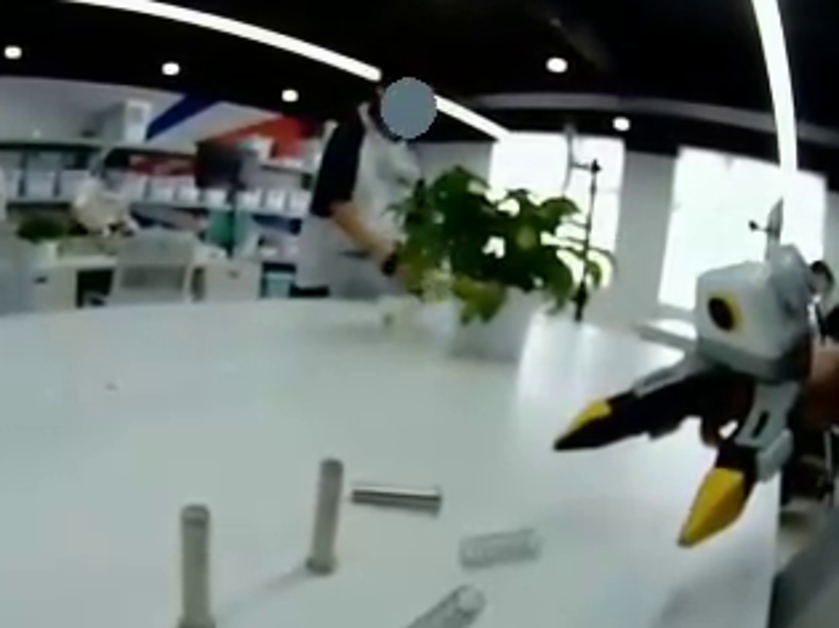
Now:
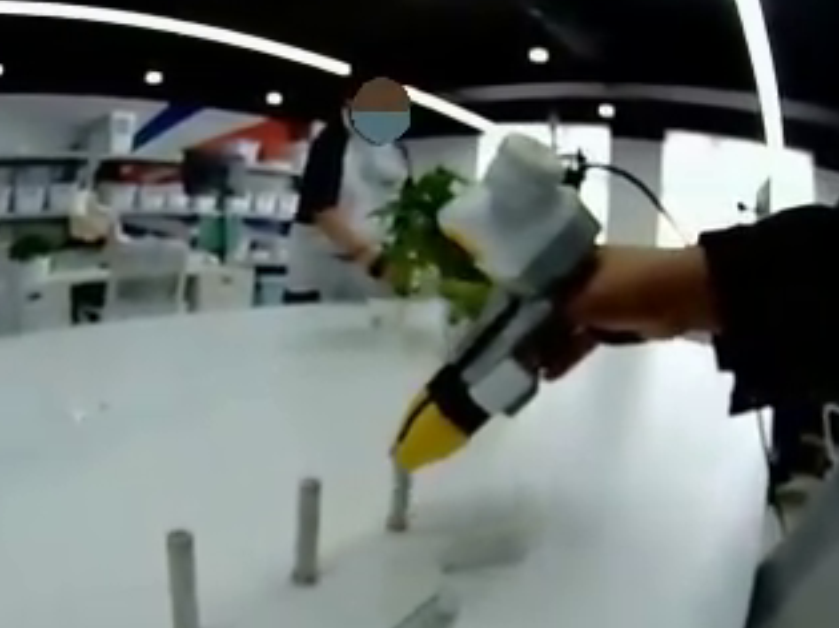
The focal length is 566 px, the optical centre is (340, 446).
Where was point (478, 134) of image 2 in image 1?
[492, 141]
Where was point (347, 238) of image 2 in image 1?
[361, 234]
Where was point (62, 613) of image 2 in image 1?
[61, 592]
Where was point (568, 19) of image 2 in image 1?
[587, 30]
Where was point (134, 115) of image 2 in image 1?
[149, 105]
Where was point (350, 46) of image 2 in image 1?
[366, 47]
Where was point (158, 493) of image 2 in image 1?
[165, 478]
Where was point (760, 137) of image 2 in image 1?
[774, 157]
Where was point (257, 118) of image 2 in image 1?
[271, 114]
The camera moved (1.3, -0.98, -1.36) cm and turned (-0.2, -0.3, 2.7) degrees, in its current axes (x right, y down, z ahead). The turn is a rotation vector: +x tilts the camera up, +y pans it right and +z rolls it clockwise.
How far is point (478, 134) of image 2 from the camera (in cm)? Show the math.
In image 1: (492, 141)
Lens distortion: too large to triangulate
Depth ~ 489.7 cm
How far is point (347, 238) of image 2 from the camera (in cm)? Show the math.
In image 1: (361, 234)
Lens distortion: too large to triangulate
Depth ~ 154.5 cm
